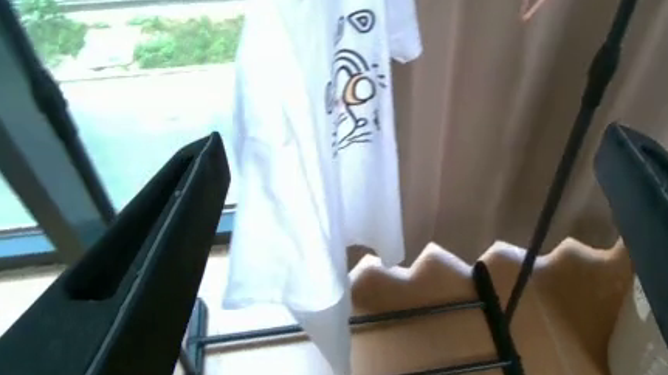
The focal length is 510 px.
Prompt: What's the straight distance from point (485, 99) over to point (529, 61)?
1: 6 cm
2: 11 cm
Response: 2

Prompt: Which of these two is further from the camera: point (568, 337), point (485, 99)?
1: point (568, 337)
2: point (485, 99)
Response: 1

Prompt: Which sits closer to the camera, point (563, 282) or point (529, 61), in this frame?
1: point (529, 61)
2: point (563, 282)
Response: 1

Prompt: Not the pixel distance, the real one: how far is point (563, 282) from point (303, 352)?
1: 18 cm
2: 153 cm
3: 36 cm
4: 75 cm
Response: 4

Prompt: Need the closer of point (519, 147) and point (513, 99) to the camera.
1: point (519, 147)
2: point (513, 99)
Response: 2

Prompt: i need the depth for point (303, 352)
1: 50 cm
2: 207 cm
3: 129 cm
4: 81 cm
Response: 3

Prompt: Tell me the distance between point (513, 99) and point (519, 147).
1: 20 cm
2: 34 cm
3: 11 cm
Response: 1

